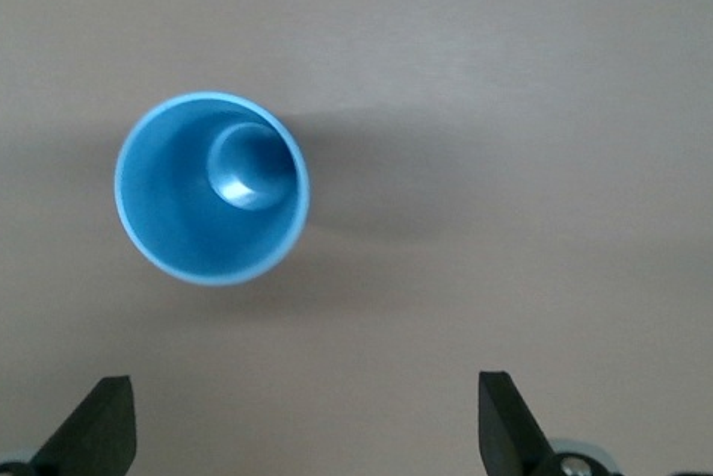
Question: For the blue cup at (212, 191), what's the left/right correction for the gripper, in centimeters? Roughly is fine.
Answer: 7 cm to the left or so.

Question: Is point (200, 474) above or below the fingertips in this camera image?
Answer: Point (200, 474) appears below the fingertips in the camera image.

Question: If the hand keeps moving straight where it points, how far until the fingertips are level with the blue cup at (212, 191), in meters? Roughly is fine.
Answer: 0.20 m along the approach axis.

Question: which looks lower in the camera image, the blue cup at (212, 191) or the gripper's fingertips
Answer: In the camera image, the gripper's fingertips appear lower than the blue cup at (212, 191).

